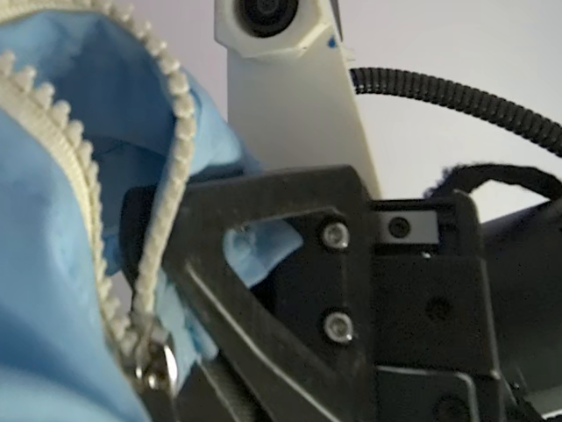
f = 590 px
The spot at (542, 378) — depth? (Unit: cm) 23.5 centimeters
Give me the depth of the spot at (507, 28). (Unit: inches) 29.7 inches
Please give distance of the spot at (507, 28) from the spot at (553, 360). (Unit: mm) 597 millimeters
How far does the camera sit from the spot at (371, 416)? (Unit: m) 0.166 meters
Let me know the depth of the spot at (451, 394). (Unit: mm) 170 millimeters
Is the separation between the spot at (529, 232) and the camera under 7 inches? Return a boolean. false
